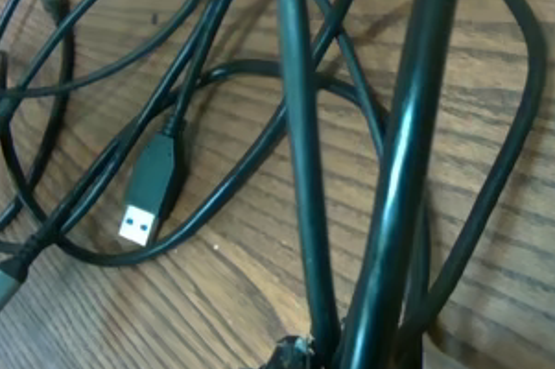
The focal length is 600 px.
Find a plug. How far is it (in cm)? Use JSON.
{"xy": [159, 170], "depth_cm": 21.7}
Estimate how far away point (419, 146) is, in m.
0.068
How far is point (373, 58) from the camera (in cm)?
19.1
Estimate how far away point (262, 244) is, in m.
0.193
